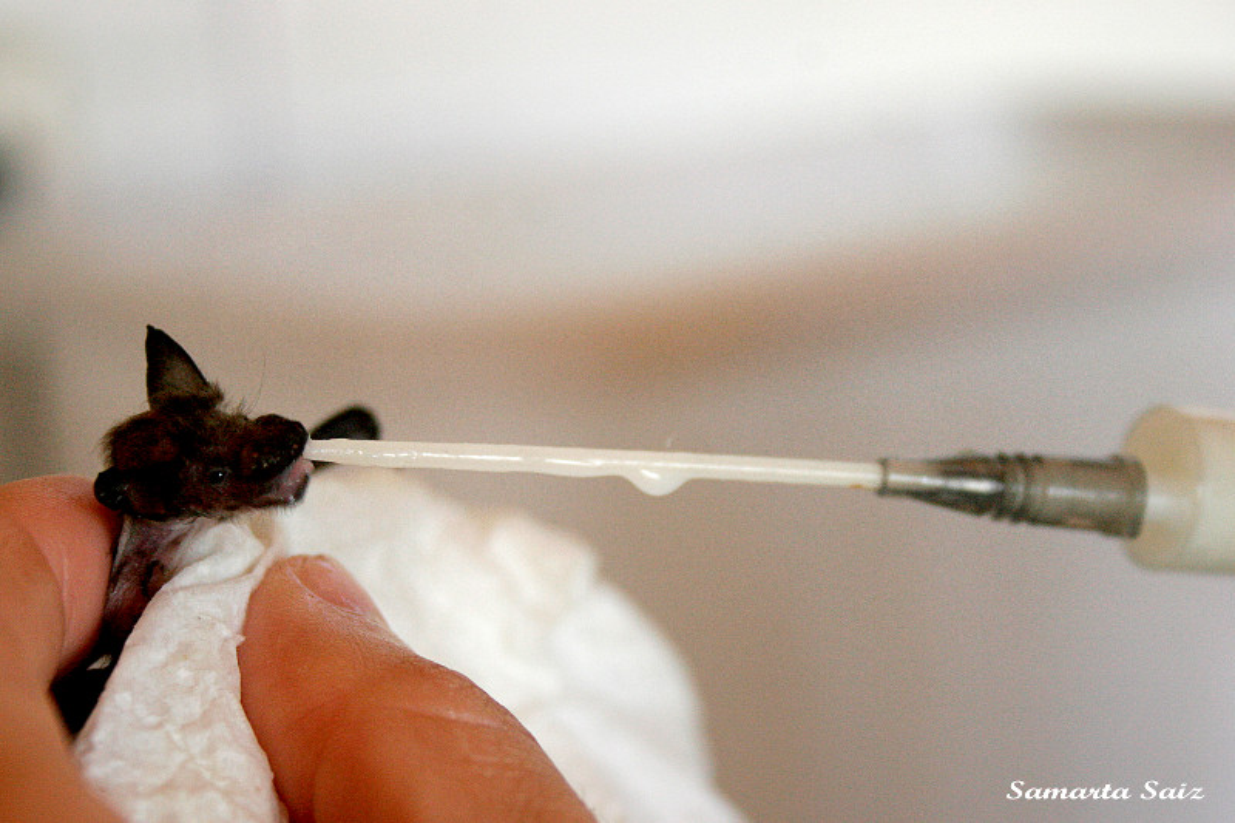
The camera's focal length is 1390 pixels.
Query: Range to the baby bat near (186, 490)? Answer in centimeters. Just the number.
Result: 13.1
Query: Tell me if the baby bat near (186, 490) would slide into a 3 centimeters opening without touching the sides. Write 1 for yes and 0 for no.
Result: 1
